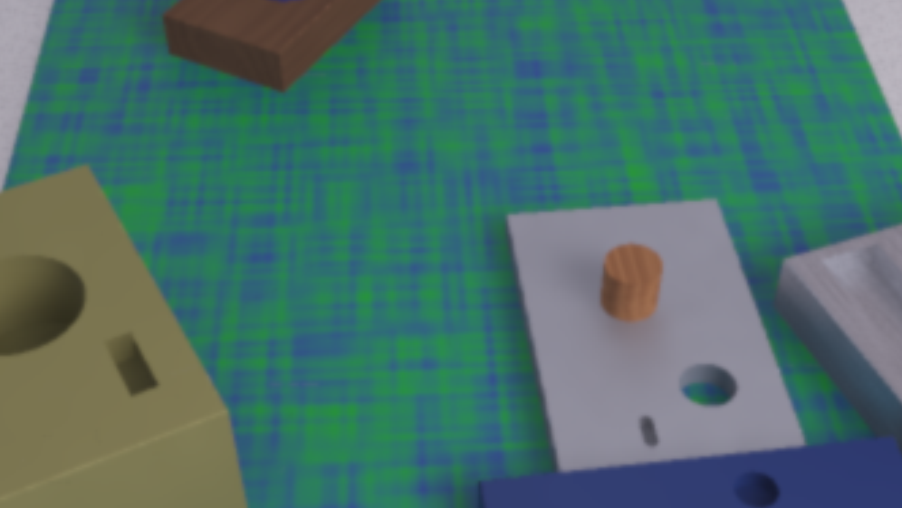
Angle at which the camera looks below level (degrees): 43
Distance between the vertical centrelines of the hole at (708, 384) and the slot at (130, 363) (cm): 16.2
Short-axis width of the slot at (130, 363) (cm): 0.8
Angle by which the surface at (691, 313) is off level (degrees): 0
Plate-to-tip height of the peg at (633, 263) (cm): 1.6
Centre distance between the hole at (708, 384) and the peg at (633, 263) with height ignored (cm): 4.1
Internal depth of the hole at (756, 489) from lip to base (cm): 0.6
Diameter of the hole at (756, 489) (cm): 1.2
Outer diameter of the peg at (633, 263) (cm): 1.8
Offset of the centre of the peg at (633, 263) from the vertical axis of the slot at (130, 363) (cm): 15.2
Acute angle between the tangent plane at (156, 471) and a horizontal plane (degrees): 90
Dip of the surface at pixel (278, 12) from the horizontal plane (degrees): 2
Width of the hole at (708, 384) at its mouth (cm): 1.7
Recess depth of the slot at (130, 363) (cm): 0.9
